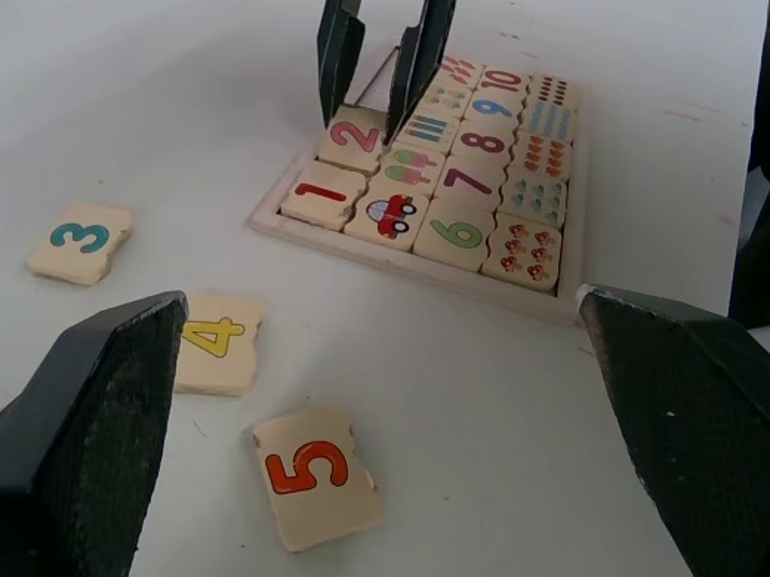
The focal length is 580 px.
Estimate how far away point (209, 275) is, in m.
0.214
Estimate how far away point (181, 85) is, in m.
0.315
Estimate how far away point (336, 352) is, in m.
0.193
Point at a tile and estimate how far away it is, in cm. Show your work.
Pixel: (322, 491)
Opposite edges: (296, 415), (336, 537)
Size in the image = √((336 − 296)² + (537 − 415)²) = 128 px
True size ≈ 3.5 cm
Distance = focal length × true size ÷ size in the image = 580 × 3.5 ÷ 128 = 15.9 cm
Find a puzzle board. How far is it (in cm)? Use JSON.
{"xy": [450, 96], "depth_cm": 32.1}
